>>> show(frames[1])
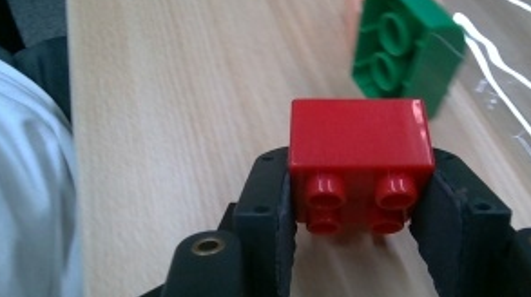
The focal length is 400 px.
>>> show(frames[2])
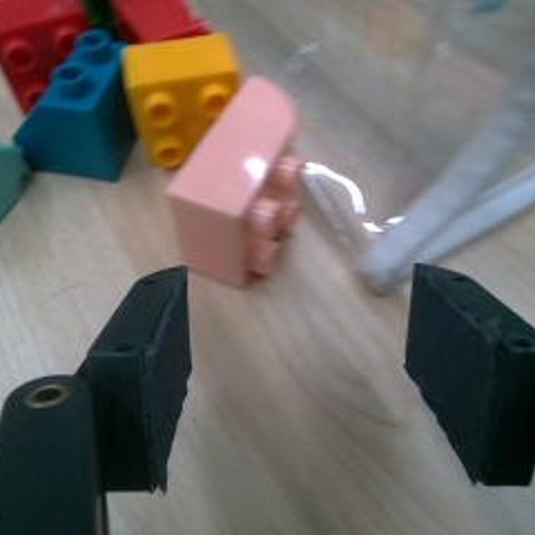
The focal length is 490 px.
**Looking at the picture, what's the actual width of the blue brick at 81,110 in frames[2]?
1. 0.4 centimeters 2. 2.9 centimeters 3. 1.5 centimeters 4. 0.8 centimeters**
2. 2.9 centimeters

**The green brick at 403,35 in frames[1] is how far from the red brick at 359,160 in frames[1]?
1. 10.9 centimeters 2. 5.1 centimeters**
2. 5.1 centimeters

